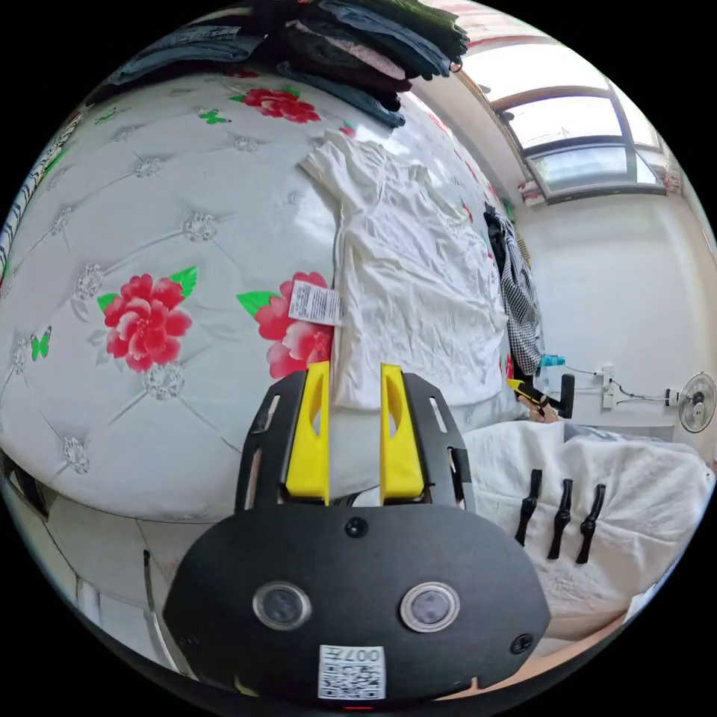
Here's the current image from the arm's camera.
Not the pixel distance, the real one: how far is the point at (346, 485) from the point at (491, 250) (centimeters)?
92.5 cm
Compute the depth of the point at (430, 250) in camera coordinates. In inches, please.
13.2 in
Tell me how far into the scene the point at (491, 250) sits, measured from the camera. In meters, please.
0.674 m
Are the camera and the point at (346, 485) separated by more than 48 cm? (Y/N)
N
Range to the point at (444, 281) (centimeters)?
35.4 cm
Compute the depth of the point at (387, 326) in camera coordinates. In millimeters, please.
263 mm
